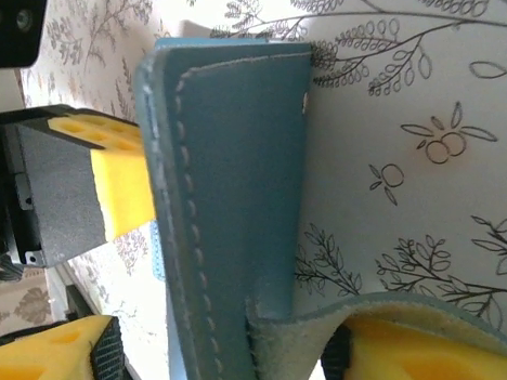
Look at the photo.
the wallet at x=234, y=182 relative to the jaws, all three axes please
Give it in millimeters.
2mm right, 36mm up and 2mm forward

